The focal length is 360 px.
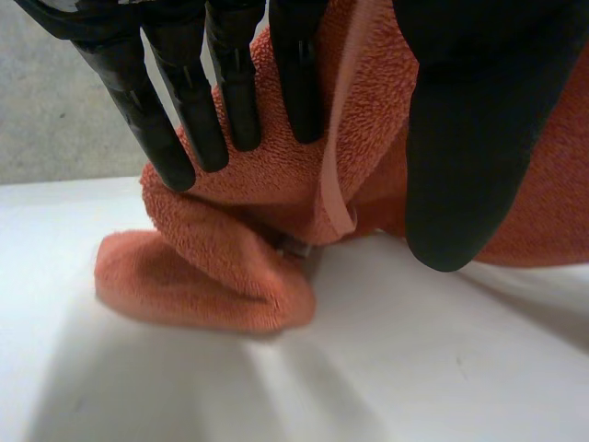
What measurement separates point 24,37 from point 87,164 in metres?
0.187

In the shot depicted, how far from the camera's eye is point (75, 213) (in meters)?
0.402

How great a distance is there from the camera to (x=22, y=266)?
0.894ft

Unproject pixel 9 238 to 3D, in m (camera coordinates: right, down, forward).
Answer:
(-0.261, 0.013, 0.326)

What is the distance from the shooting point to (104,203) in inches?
17.43

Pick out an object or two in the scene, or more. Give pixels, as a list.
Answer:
- towel (213, 267)

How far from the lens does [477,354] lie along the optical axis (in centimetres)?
22.1

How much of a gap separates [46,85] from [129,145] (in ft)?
0.448

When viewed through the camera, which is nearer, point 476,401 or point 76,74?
point 476,401

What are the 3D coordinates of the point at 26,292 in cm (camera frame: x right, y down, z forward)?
(-18.0, 4.6, 23.9)

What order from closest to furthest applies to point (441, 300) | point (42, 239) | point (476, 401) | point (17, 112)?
1. point (476, 401)
2. point (441, 300)
3. point (42, 239)
4. point (17, 112)

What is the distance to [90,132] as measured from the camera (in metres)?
0.566

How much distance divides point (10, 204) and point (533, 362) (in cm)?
54.2

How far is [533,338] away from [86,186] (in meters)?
0.568

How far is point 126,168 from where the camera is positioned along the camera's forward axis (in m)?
0.603

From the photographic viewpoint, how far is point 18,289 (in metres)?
0.241

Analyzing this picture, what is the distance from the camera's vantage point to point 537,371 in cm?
21.4

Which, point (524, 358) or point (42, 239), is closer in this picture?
point (524, 358)
